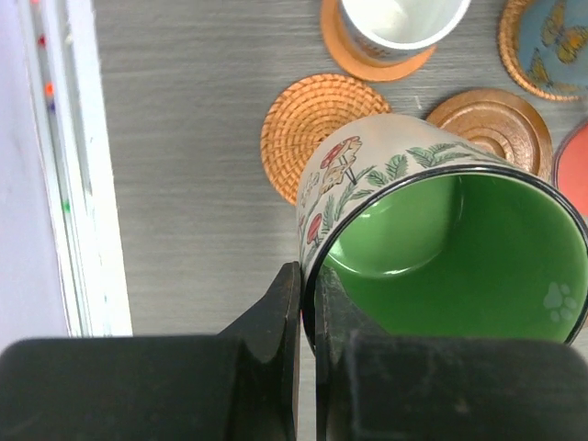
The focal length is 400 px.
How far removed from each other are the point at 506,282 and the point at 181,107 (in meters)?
0.257

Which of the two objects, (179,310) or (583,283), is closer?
(583,283)

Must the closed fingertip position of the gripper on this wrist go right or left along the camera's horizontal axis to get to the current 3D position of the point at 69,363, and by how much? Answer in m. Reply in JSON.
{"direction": "left", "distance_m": 0.023}

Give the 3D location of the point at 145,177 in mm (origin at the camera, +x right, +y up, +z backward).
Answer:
(-118, 34, -322)

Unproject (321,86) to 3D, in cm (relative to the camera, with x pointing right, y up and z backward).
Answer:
(2.1, 10.0, -29.8)

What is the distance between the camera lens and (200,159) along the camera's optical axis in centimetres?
31.7

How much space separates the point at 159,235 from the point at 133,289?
0.054 metres

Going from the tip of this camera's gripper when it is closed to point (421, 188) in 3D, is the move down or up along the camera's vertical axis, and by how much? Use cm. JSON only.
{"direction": "up", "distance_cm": 3.4}

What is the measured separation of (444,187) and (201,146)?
19.6 cm

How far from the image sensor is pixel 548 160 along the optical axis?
0.970 ft

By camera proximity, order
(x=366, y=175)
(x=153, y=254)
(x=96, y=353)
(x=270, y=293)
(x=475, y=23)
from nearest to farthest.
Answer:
(x=96, y=353) < (x=270, y=293) < (x=366, y=175) < (x=475, y=23) < (x=153, y=254)

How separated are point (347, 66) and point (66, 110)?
236 mm

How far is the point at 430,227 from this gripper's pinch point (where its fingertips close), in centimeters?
8.3

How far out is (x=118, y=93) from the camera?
0.311m

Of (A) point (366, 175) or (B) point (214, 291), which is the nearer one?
(A) point (366, 175)

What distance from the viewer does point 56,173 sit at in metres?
0.357

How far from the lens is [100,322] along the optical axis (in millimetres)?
369

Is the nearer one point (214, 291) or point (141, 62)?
point (141, 62)

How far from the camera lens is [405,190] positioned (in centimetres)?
19.5

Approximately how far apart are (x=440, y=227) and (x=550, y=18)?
0.154 m

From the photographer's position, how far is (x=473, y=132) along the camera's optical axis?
0.294 m

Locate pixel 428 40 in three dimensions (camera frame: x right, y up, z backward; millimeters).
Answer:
(71, 94, -204)

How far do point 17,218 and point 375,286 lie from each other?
299 mm

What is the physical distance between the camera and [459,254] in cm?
19.0

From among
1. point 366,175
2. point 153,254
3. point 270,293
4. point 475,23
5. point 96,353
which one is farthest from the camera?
point 153,254

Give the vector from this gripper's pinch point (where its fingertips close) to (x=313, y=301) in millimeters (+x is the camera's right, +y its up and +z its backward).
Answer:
(1, -2, 48)

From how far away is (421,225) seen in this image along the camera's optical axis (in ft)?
0.651
